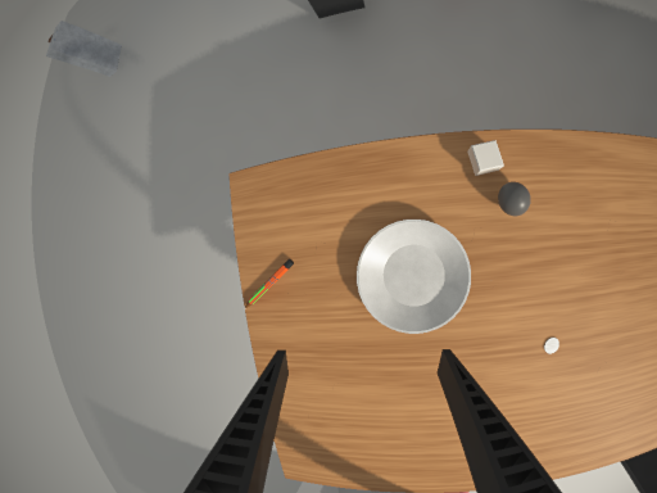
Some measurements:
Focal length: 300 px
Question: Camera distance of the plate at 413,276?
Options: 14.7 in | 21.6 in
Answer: 14.7 in

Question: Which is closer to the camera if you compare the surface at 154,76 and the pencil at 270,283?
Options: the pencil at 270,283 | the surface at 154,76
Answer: the pencil at 270,283

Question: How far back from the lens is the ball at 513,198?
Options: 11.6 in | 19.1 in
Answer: 11.6 in

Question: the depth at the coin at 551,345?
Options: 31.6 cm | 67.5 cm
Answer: 31.6 cm

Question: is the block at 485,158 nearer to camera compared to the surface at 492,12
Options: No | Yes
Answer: Yes

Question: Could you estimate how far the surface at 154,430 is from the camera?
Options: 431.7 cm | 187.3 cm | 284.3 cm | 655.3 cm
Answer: 187.3 cm

